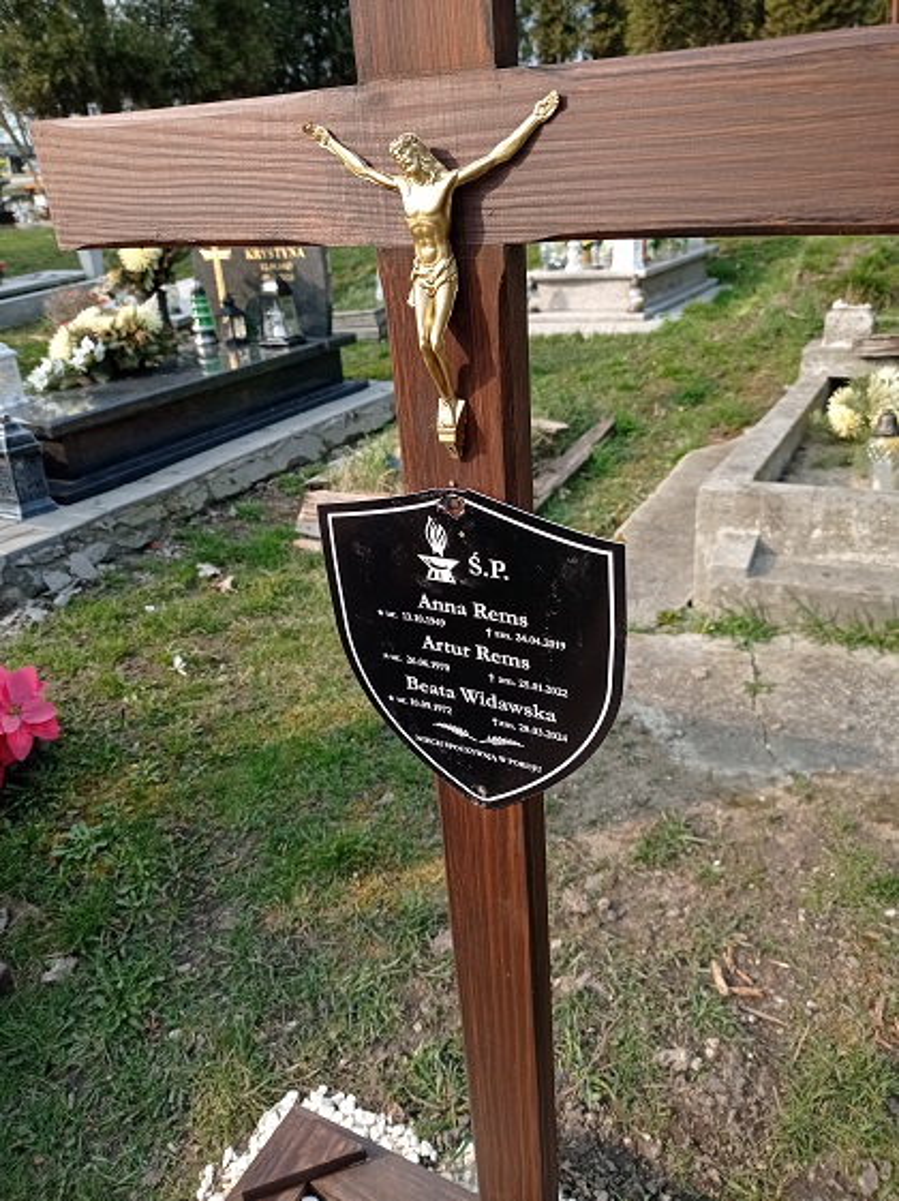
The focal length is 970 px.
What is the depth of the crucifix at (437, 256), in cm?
63.0
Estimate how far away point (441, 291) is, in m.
0.610
